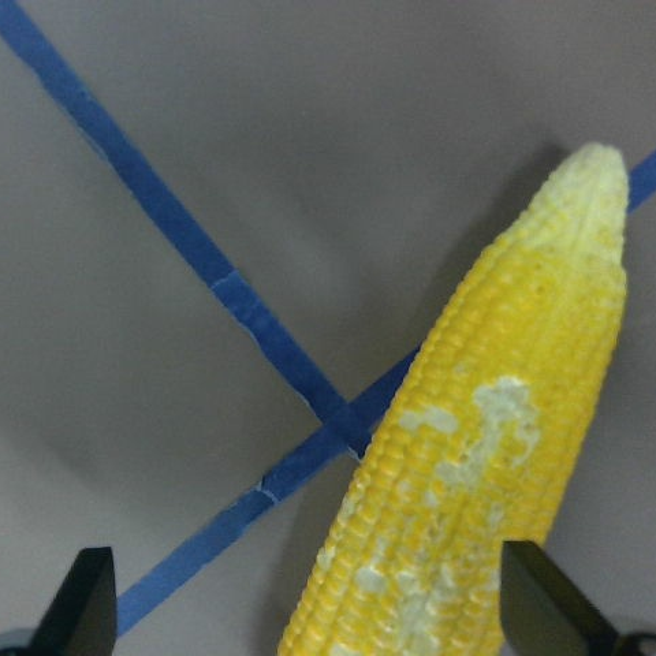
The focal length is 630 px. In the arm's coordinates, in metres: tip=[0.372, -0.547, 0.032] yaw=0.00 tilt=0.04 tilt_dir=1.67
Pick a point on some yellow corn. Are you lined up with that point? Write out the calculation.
Yellow corn: pixel (463, 472)
Spot straight below the gripper: (294, 509)
Gap right in the picture ≈ 0.039 m
Gap up in the picture ≈ 0.023 m
Picture right, in the arm's axes = (cos(yaw), sin(yaw)) = (cos(0.00), sin(0.00)) = (1.000, 0.000)
Picture up, in the arm's axes = (-sin(yaw), cos(yaw)) = (0.000, 1.000)
Move = gap right × picture right + gap up × picture up = 0.039 × (1.000, 0.000) + 0.023 × (0.000, 1.000) = (0.039, 0.023) m
Target = tip + move = (0.372, -0.547) + (0.039, 0.023) = (0.411, -0.524) m
Distance to move = √(0.039² + 0.023²) = 0.045 m
Lined up (within 0.02 m)? 0.045 ≥ 0.02, so no
